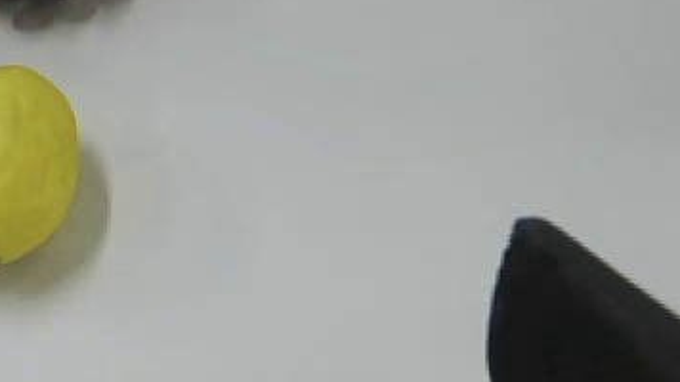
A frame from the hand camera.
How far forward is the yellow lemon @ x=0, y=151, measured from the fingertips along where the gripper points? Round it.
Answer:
Approx. 20 cm.
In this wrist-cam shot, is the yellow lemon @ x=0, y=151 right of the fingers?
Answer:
No.
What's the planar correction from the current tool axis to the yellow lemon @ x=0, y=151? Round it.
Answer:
Left 8 cm; down 8 cm.
